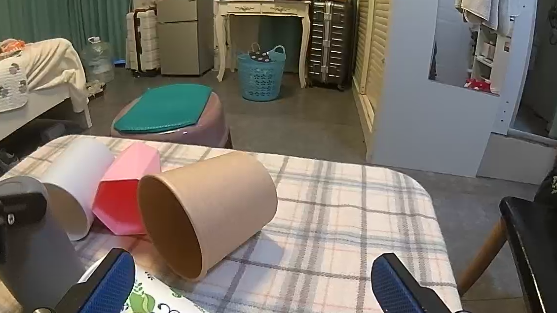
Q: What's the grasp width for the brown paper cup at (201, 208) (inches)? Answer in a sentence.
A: The physical width of the brown paper cup at (201, 208) comes out to 2.9in.
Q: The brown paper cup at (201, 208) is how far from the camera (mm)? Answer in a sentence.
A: The distance from the camera to the brown paper cup at (201, 208) is 195mm.
